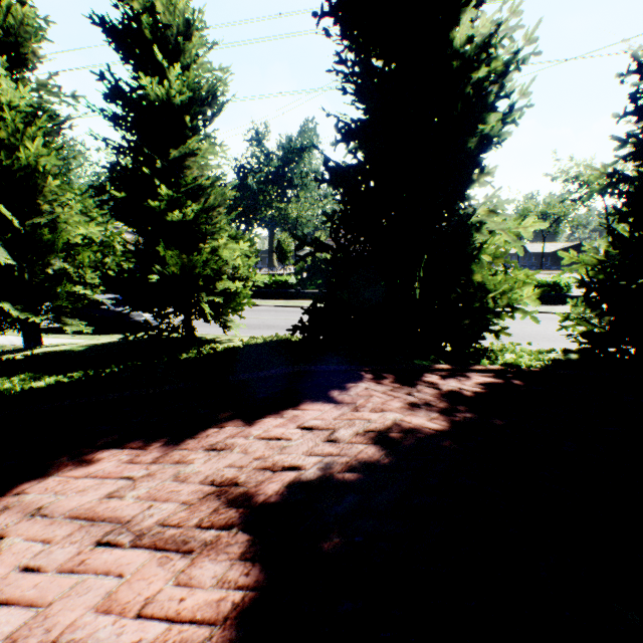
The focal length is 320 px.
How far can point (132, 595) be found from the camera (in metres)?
1.54

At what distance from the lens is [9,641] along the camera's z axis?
1.36 m

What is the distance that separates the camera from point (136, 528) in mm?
1927

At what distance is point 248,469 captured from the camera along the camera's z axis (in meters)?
2.46

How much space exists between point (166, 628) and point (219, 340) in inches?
295

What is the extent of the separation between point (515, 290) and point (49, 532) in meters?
7.17

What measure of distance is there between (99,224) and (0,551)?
438 inches

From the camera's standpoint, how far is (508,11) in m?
5.18

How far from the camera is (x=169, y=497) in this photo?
2.18m

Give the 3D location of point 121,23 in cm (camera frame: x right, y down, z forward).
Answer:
(-427, -635, 686)

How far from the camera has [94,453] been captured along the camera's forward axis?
2.68 metres

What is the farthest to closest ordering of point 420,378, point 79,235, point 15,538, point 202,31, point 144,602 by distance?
point 79,235, point 202,31, point 420,378, point 15,538, point 144,602

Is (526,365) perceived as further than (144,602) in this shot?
Yes

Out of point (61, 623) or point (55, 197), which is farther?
point (55, 197)

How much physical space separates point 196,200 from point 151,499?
8.19 m

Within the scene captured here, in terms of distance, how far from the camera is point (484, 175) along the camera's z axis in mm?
5578

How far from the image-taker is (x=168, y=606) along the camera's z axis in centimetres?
149

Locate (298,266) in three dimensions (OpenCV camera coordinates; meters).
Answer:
(-0.54, -1.31, 7.66)

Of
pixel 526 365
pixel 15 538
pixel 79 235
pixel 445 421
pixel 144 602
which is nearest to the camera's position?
pixel 144 602

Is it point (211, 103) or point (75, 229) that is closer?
point (211, 103)

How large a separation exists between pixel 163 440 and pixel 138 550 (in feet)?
3.84

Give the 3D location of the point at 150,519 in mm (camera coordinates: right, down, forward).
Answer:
(-1063, 1231, 1994)

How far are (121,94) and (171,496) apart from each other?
27.9 feet
